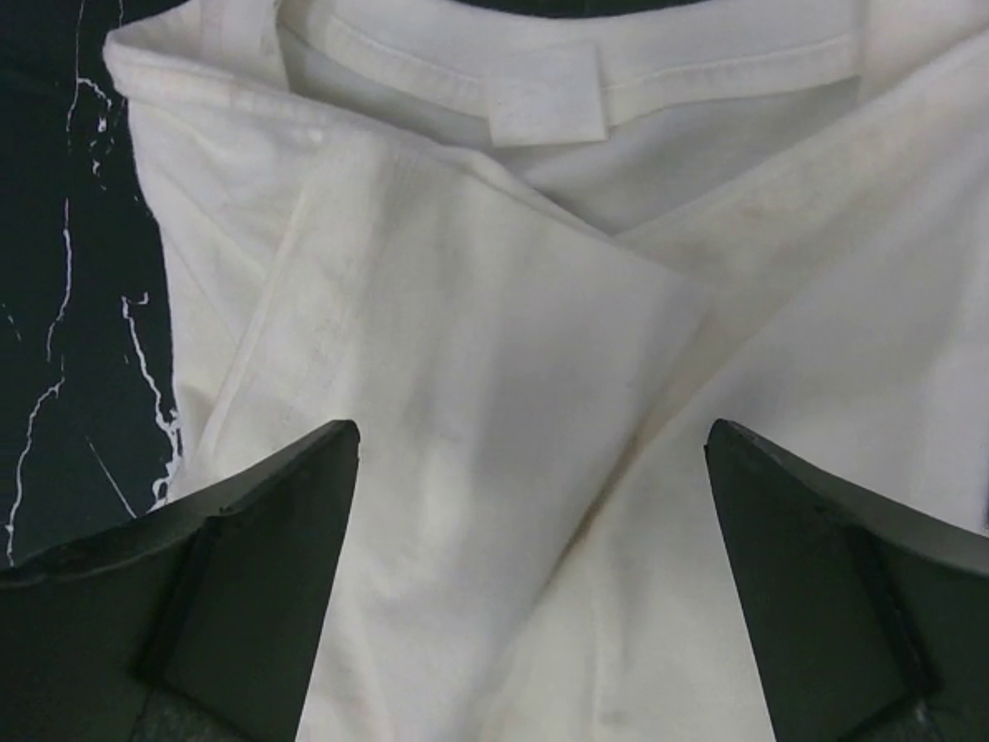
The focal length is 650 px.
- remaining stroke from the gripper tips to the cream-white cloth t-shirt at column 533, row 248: 4.5 centimeters.
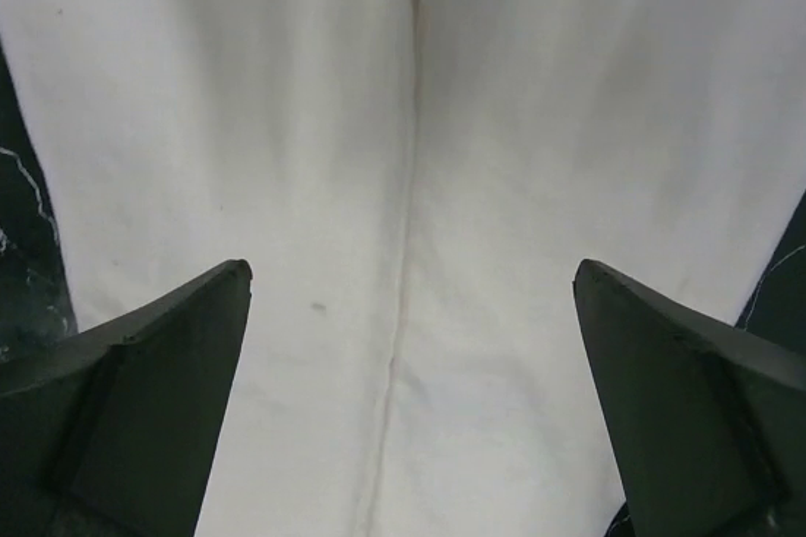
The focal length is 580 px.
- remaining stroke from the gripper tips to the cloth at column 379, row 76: 5.4 centimeters.
